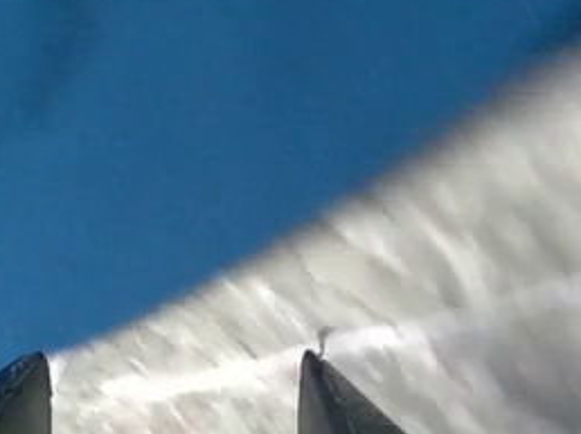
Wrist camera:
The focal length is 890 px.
* **point <210, 399> camera distance:** 222 mm
* **point <559, 349> depth estimate:** 164 mm
* **point <498, 25> camera range:** 139 mm
* **point <406, 309> depth estimate:** 180 mm
* **shallower of point <516, 306> and point <163, 286>:** point <516, 306>
